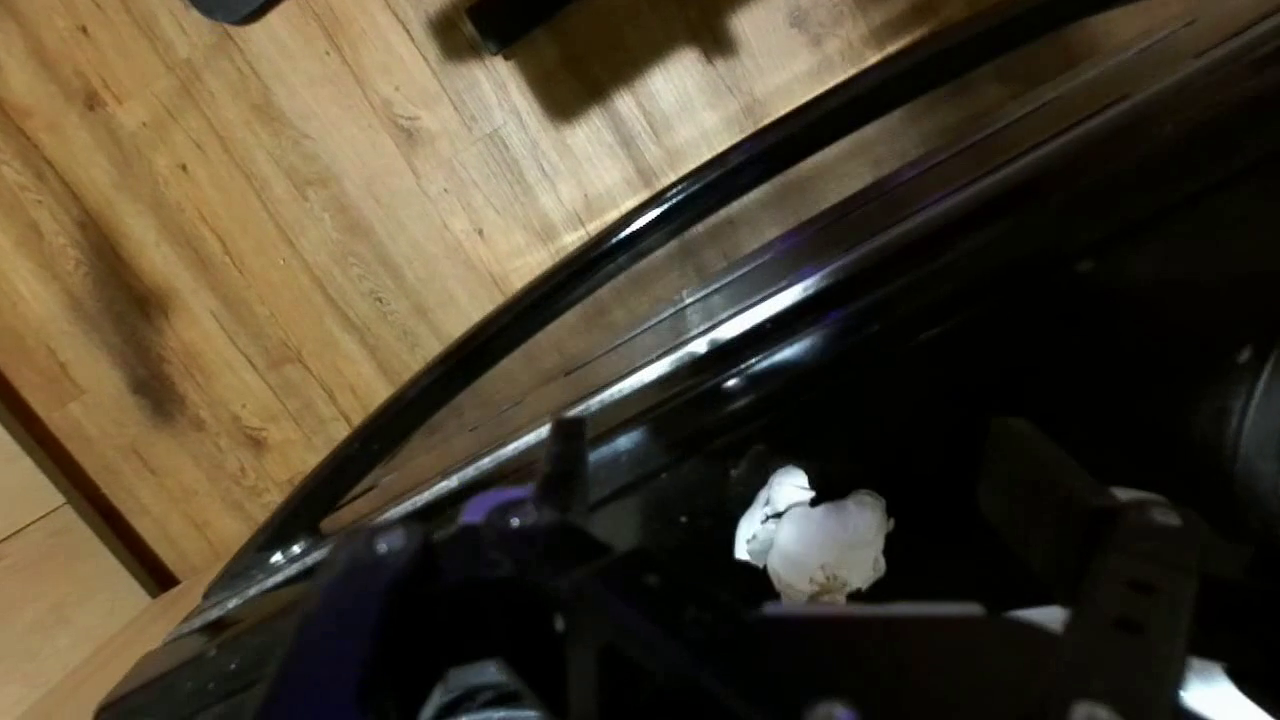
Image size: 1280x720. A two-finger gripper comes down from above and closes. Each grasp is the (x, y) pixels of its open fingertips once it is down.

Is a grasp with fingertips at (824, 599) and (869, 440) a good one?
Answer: Yes

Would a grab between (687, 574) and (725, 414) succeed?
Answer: No

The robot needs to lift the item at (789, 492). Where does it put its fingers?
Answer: [[703, 518], [918, 552]]

